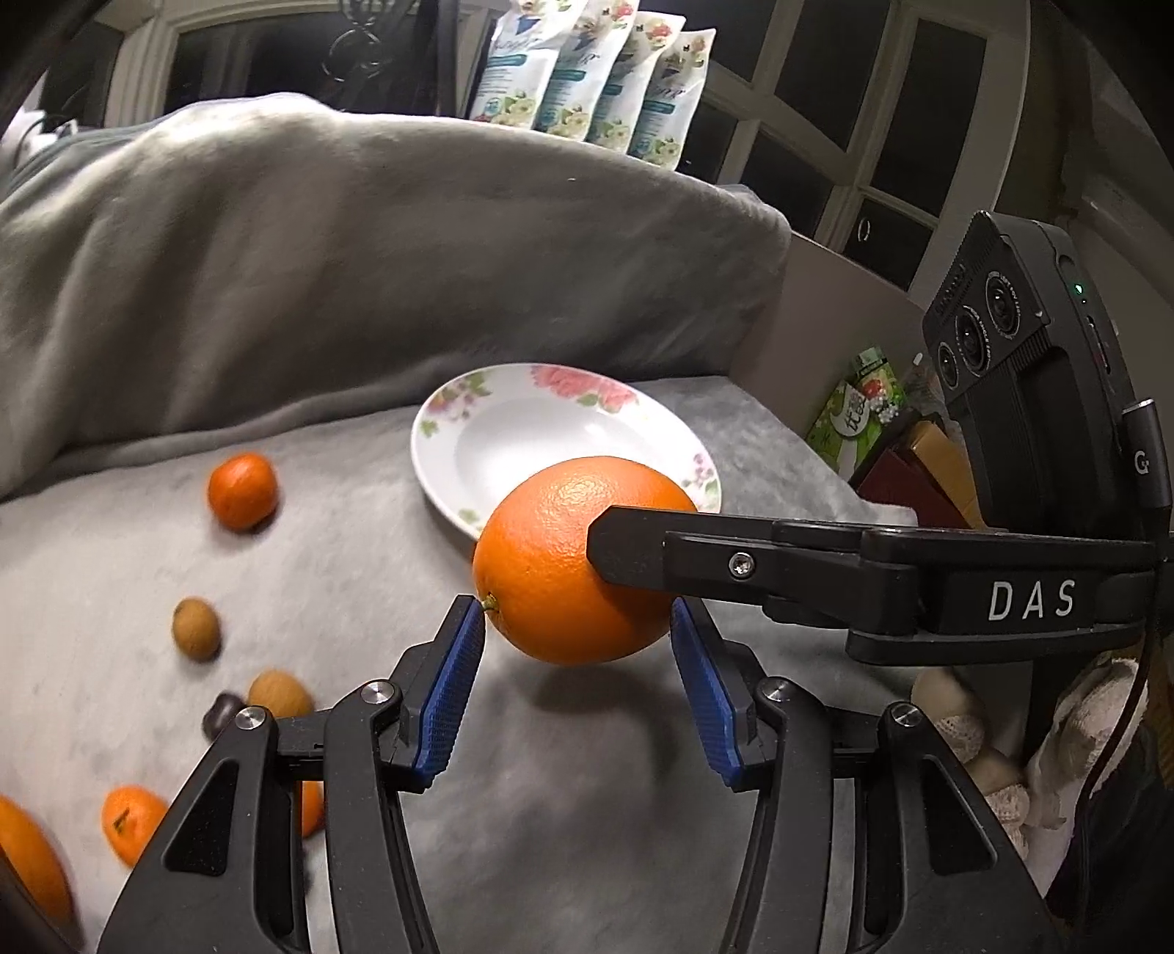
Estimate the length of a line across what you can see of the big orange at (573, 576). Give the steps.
Physical size ≈ 6.2 cm
Endpoints: (554, 663), (601, 457)
Size in the image = √((601 - 554)² + (663 - 457)²) = 211 px
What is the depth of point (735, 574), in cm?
8.1
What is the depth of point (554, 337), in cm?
33.1
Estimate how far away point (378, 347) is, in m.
0.261
